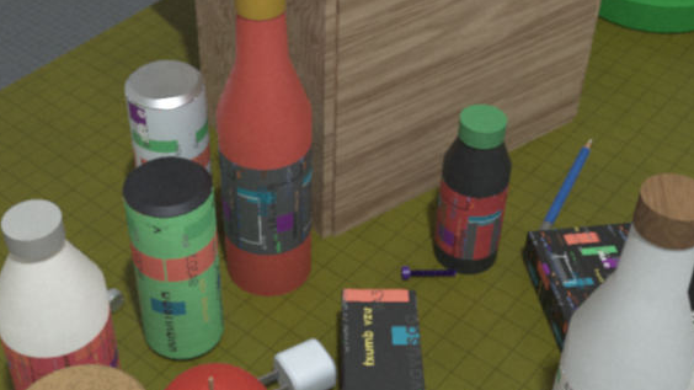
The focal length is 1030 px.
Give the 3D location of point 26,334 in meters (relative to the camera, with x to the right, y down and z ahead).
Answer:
(-0.165, 0.072, 0.520)

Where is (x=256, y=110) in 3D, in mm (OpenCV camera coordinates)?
(-54, -51, 610)

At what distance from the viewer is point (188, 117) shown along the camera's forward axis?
665 mm

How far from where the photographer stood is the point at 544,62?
0.792 metres

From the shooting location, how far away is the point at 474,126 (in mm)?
660

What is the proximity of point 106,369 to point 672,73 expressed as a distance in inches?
24.52

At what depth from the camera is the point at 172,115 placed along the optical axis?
2.156 ft

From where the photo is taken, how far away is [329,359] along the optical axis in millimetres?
637

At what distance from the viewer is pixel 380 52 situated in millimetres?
671

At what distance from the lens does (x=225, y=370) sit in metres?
0.581

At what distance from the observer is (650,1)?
94.6cm

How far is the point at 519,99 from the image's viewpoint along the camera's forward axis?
800mm

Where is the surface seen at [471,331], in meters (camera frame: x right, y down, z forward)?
(0.082, 0.090, 0.692)
